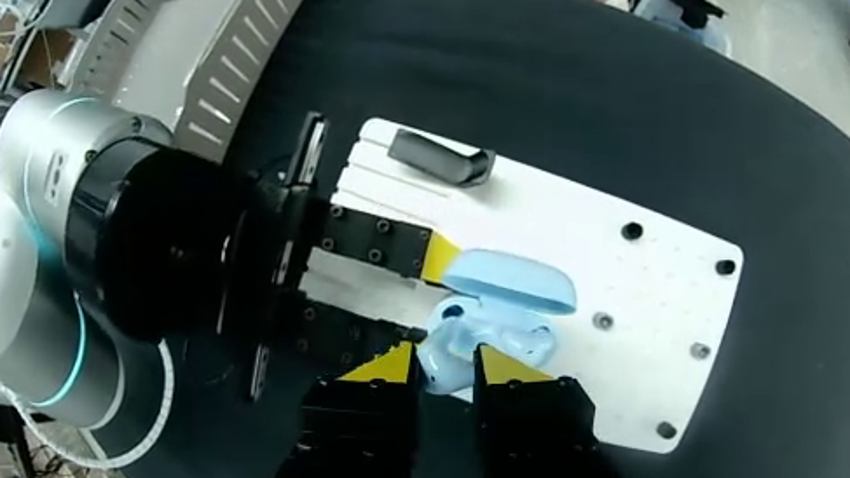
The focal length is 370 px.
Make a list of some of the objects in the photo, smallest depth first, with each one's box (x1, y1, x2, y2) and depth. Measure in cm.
1. black plastic part: [312, 206, 431, 277]; 14.1 cm
2. white board: [304, 119, 744, 454]; 21.1 cm
3. black plastic part: [389, 129, 496, 188]; 22.5 cm

